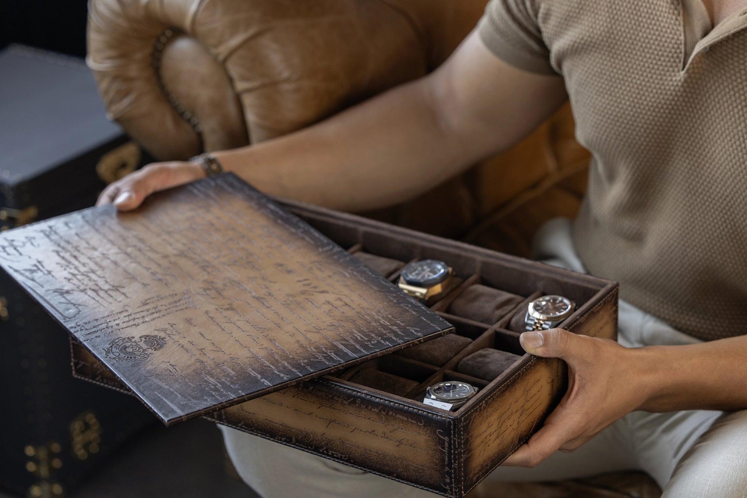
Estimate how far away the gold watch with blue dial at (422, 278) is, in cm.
174.6
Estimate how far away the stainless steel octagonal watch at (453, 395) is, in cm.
158.2
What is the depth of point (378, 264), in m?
1.79
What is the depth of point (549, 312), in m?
1.68
